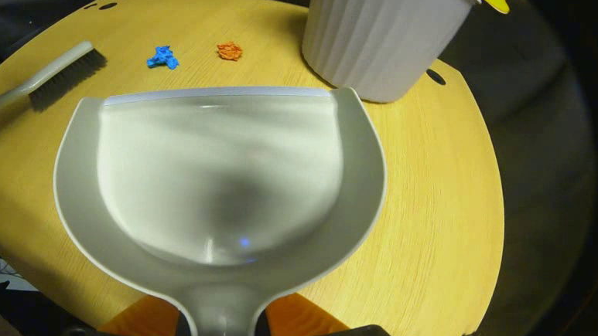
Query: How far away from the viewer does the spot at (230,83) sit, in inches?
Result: Its depth is about 12.0 in.
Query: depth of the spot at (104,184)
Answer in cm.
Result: Around 13.3 cm.
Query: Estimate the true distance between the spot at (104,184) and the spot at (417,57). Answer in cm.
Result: It's about 35.0 cm.
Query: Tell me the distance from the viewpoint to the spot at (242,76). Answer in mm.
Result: The depth is 317 mm.
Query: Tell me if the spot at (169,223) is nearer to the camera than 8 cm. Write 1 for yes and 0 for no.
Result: 0
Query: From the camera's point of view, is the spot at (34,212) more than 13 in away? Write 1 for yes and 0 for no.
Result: 0
